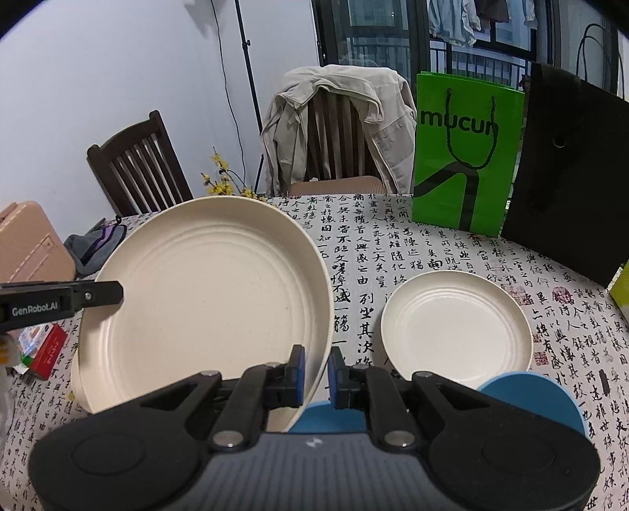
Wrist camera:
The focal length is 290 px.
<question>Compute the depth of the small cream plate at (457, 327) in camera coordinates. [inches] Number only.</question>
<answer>14.0</answer>
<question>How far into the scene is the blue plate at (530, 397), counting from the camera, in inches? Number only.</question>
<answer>8.6</answer>
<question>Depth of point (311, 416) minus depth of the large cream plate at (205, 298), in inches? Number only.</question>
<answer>1.8</answer>
